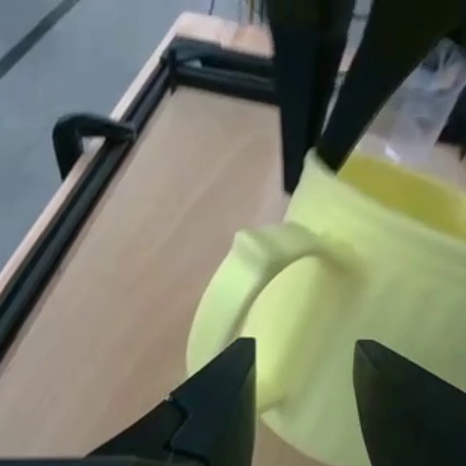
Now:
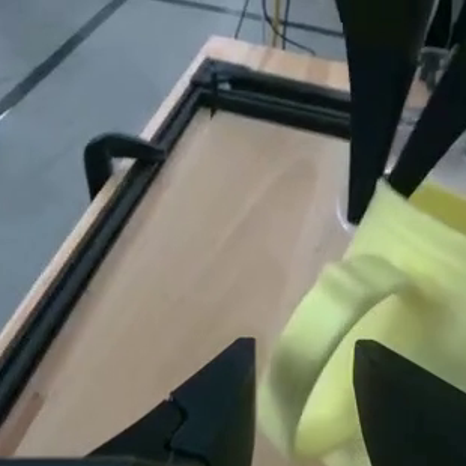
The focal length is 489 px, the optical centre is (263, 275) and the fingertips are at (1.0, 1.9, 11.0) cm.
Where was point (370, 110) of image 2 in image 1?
[296, 83]
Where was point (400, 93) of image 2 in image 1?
[323, 66]
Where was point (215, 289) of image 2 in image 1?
[174, 264]
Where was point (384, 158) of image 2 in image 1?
[314, 131]
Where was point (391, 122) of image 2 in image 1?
[317, 94]
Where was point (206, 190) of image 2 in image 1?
[167, 166]
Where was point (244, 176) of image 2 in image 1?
[205, 153]
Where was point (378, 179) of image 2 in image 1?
[307, 152]
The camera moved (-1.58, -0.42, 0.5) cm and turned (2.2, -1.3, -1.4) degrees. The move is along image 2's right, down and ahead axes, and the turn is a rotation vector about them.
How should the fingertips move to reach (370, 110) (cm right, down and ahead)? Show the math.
Same point in image 1: (296, 83)
Lens distortion: small
With the camera's turn undone = (296, 83) rotated by (-2.2, 1.3, 1.4) degrees = (311, 105)
Shift in x = 311 - 370 = -59 px
Pixels from centre = 311 - 263 = 48 px
Depth = (focal length * move right - pixels from centre * move ahead) / shift = (489 * (-1.58) - 48 * 0.5) / (-59) = (-772.62 - 24) / (-59) = -796.62 / (-59) = 13.5 cm
Right of the camera = (x - centre x) * depth / focal length = (370 - 263) * 13.5 / 489 = 3.0 cm
Down from the camera = (y - centre y) * depth / focal length = (110 - 275) * 13.5 / 489 = -4.6 cm
From the fingertips = (right, down, depth) - fingertips = (3.0, -4.6, 13.5) - (1.0, 1.9, 11.0) = (2.0, -6.5, 2.5) cm
If I closed now, would that point be between the fingertips? no
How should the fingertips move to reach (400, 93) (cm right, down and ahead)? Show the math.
Same point in image 1: (323, 66)
Lens distortion: small
With the camera's turn undone = (323, 66) rotated by (-2.2, 1.3, 1.4) degrees = (338, 89)
Shift in x = 338 - 400 = -62 px
Pixels from centre = 338 - 263 = 75 px
Depth = (focal length * move right - pixels from centre * move ahead) / shift = (489 * (-1.58) - 75 * 0.5) / (-62) = (-772.62 - 37.5) / (-62) = -810.12 / (-62) = 13.1 cm
Right of the camera = (x - centre x) * depth / focal length = (400 - 263) * 13.1 / 489 = 3.7 cm
Down from the camera = (y - centre y) * depth / focal length = (93 - 275) * 13.1 / 489 = -4.9 cm
From the fingertips = (right, down, depth) - fingertips = (3.7, -4.9, 13.1) - (1.0, 1.9, 11.0) = (2.7, -6.8, 2.1) cm
If I closed now, would that point be between the fingertips? no
